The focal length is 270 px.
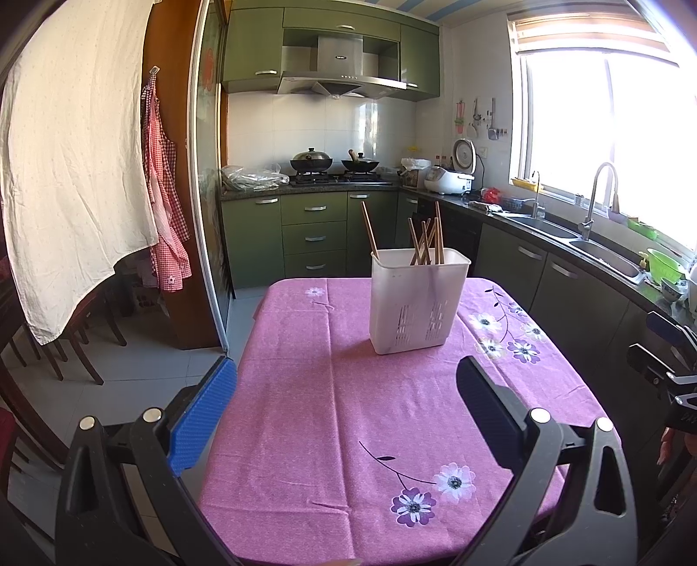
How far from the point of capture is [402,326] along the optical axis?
40.0 centimetres

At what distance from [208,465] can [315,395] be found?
0.177 m

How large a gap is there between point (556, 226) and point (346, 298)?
1.297 meters

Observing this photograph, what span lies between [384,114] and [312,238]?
1.399 meters

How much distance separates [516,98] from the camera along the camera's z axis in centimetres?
120.4

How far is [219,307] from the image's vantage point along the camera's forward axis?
4.692ft

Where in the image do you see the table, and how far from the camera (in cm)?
(348, 392), 35.2 cm

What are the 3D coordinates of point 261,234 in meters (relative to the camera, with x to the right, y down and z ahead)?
(-0.580, -0.352, 1.753)

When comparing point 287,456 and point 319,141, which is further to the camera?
point 319,141

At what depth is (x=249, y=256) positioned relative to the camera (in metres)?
1.808

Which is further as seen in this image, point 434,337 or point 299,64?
point 299,64

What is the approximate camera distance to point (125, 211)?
0.817 metres

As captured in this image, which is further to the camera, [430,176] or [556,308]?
[430,176]

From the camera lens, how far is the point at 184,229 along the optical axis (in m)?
1.055

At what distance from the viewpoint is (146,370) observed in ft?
3.871

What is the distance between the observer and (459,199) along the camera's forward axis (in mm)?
1474

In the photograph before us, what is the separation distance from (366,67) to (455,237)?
5.968 ft

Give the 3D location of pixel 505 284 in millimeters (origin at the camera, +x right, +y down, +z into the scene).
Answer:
(730, -6, 1071)
